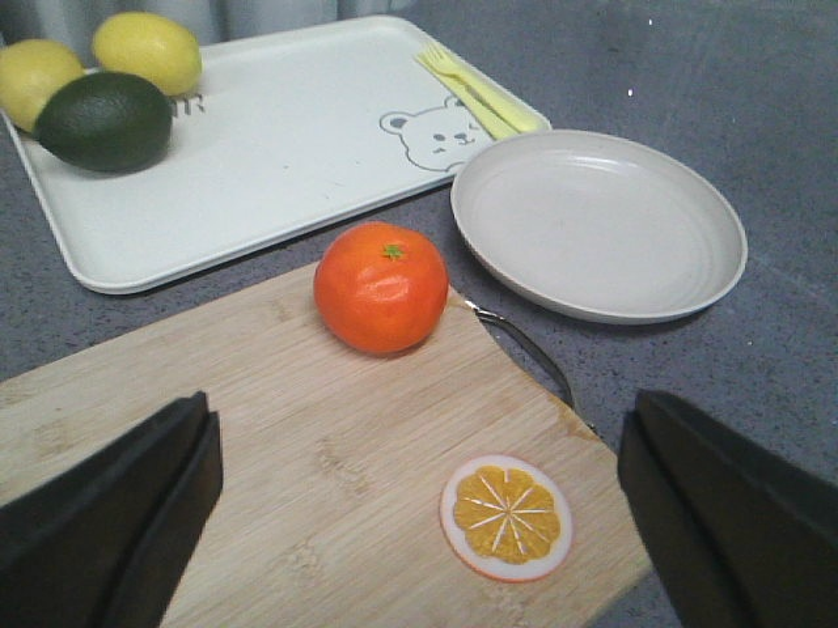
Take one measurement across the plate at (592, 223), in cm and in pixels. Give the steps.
Real size ≈ 19.3 cm
Edge pixels: (452, 191), (744, 264)
Size in the image = √((744 - 452)² + (264 - 191)²) = 301 px
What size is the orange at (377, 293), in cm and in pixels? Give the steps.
Real size ≈ 7.0 cm
Edge pixels: (351, 346), (410, 229)
Size in the image = √((410 - 351)² + (346 - 229)²) = 131 px
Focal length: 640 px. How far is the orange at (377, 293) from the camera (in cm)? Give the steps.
Depth = focal length × real size / size in the image = 640 × 7.0 / 131 = 34.2 cm
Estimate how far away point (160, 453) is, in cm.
8.7
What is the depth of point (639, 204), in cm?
48.3
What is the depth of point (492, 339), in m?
0.379
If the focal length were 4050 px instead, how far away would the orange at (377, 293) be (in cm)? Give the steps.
Depth = focal length × real size / size in the image = 4050 × 7.0 / 131 = 216.4 cm
